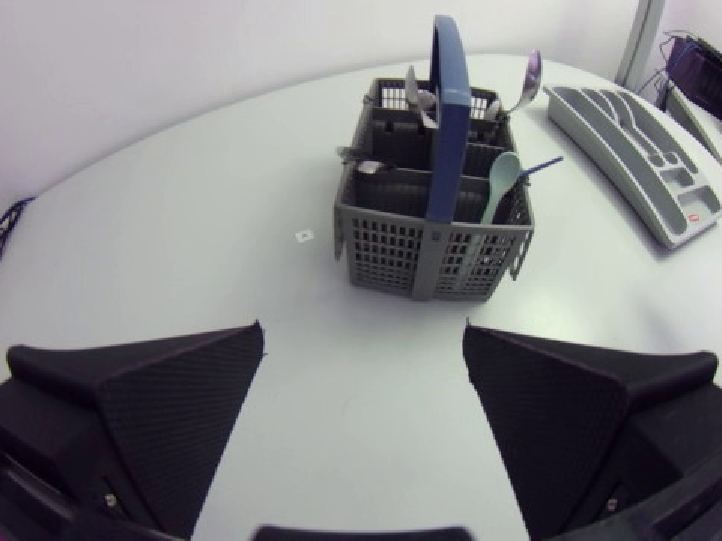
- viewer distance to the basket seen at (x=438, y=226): 23.5 cm
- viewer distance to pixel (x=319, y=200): 41.1 cm
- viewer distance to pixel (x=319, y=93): 56.0 cm
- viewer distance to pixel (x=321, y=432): 26.7 cm
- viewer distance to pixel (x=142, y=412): 4.9 cm
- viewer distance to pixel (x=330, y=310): 33.0 cm
